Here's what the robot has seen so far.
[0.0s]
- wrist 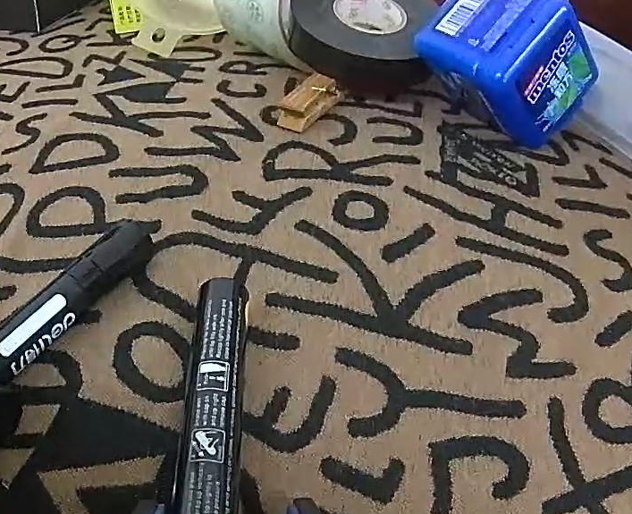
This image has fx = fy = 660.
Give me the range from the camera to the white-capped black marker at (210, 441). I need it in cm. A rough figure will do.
15 centimetres.
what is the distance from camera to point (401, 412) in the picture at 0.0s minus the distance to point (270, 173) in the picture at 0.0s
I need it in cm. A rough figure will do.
Estimated -8 centimetres.
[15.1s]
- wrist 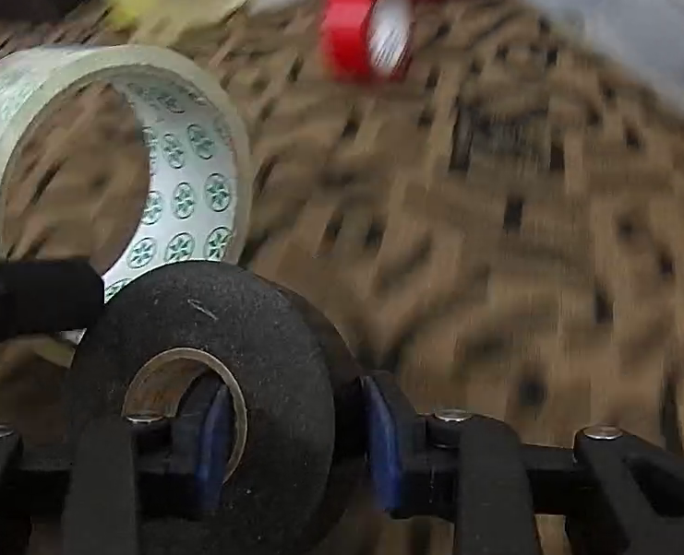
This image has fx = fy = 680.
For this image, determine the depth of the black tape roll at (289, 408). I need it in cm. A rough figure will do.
It's about 12 centimetres away.
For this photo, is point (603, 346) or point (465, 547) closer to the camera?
It's point (465, 547).
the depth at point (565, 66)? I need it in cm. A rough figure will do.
That's 28 centimetres.
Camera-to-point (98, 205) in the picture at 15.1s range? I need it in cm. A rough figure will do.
About 26 centimetres.
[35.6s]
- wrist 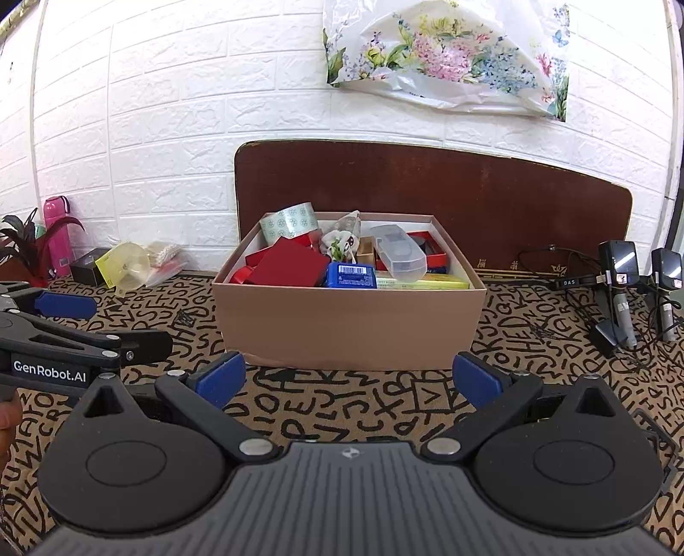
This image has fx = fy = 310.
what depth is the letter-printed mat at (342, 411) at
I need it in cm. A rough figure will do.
33 centimetres, roughly.
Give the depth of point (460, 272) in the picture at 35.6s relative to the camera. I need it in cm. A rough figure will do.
Point (460, 272) in the picture at 35.6s sits about 41 centimetres away.
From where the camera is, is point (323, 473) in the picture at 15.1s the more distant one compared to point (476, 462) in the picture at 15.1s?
yes
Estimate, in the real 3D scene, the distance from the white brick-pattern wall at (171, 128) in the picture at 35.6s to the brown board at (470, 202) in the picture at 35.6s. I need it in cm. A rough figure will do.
It comes to 60 centimetres.
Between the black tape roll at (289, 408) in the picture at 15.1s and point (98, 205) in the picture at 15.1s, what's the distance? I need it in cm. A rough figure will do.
Straight line: 17 centimetres.
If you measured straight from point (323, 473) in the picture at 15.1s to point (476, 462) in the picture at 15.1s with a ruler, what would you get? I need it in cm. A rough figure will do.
Somewhere around 4 centimetres.
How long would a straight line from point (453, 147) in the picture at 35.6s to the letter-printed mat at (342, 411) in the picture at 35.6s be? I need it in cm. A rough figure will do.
It comes to 48 centimetres.
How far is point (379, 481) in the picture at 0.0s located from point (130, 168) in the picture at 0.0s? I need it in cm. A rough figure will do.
My estimate is 17 centimetres.
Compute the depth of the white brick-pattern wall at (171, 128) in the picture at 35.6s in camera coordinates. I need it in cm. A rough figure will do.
That's 51 centimetres.
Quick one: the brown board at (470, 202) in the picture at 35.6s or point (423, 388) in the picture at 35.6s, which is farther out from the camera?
The brown board at (470, 202) in the picture at 35.6s is farther.
